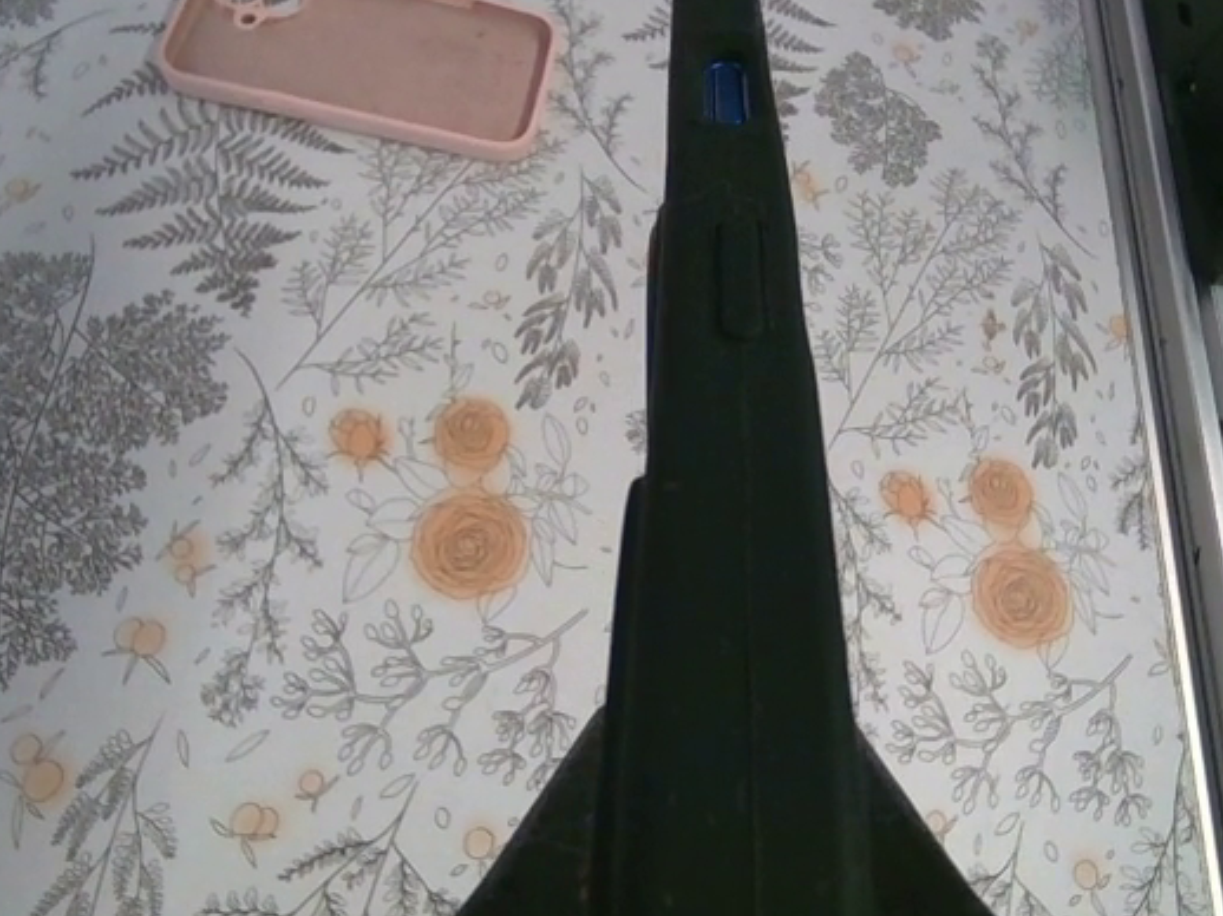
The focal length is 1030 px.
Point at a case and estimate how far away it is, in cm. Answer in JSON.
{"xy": [352, 50], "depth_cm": 42.7}
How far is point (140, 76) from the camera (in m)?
0.408
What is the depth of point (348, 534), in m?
0.348
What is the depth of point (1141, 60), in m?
0.509
